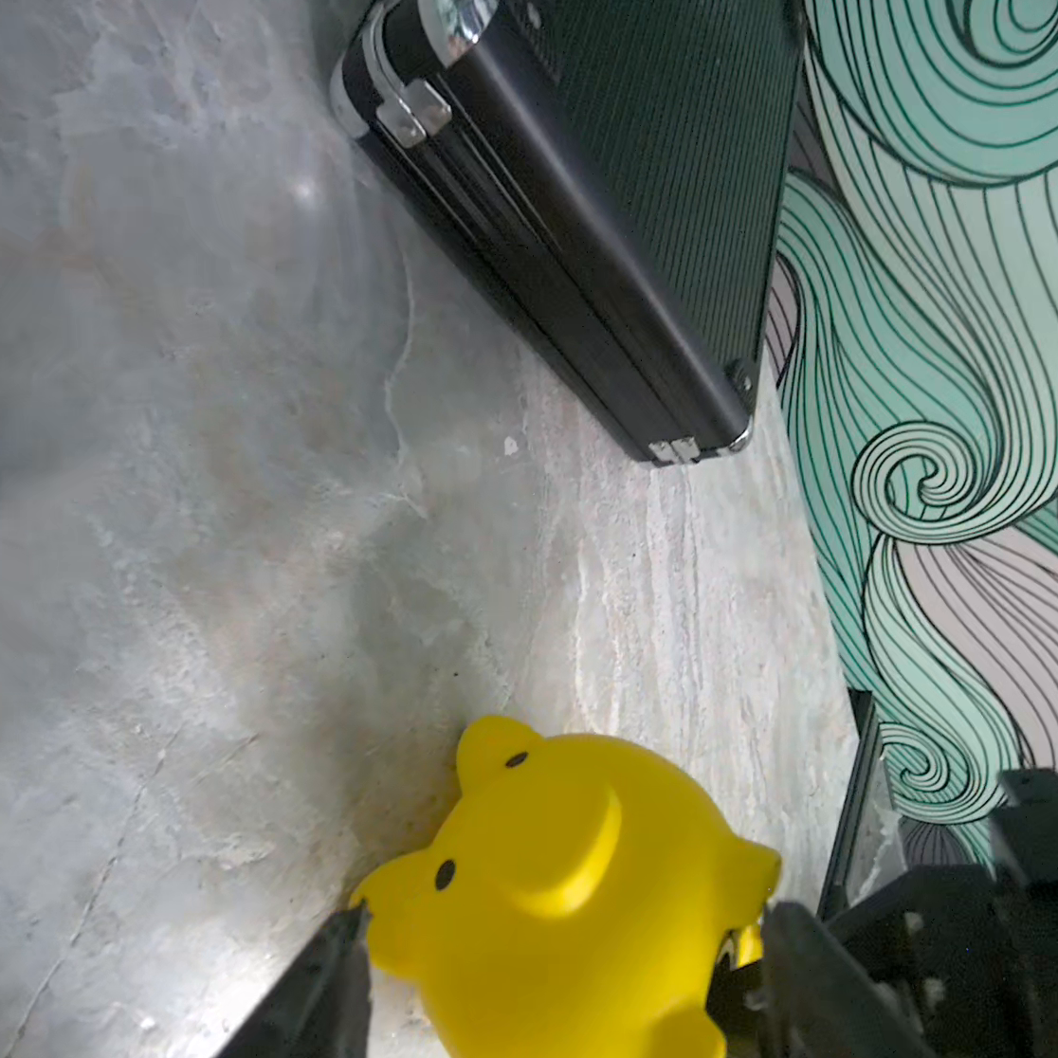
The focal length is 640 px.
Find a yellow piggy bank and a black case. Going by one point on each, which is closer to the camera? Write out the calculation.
Yellow piggy bank: pixel (556, 921), depth ≈ 16.2 cm
Black case: pixel (574, 116), depth ≈ 20.7 cm
Comparison: 16.2 < 20.7
Answer: yellow piggy bank
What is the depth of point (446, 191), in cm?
22.1
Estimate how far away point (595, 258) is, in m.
0.23
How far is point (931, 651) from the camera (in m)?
0.65
